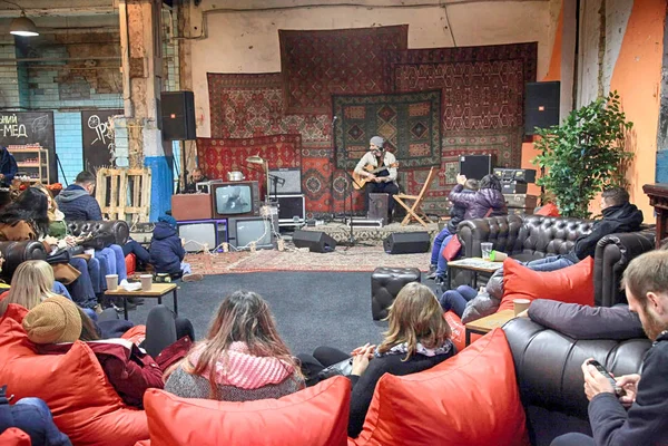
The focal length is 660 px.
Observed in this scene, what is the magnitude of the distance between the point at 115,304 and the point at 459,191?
12.5ft

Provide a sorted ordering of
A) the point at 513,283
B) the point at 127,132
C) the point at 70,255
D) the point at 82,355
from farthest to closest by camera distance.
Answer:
the point at 127,132 > the point at 70,255 > the point at 513,283 > the point at 82,355

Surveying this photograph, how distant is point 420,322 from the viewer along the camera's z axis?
258cm

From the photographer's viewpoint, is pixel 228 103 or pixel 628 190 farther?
pixel 228 103

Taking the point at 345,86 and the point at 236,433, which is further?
the point at 345,86

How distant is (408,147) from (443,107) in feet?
2.97

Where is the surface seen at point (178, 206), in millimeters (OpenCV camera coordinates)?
(-2186, -227, 9289)

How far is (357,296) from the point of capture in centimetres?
659

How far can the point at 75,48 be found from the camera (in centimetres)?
1329

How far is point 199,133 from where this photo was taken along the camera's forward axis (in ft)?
38.1

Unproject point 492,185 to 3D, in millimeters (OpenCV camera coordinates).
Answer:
(1719, -404, 7152)

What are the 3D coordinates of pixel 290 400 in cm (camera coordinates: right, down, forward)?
(-13, 51, 191)

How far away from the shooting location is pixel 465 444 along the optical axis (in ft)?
6.86

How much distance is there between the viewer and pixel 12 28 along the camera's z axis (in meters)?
10.9

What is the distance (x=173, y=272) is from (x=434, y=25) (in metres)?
6.56

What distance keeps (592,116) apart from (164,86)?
6847mm

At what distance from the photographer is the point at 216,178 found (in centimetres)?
1169

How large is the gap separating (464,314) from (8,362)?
100 inches

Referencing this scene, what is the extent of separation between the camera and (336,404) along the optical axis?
1.89 metres

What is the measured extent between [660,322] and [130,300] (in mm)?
5580

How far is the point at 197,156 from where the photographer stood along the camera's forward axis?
11688mm

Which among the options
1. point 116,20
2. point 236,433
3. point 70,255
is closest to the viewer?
point 236,433
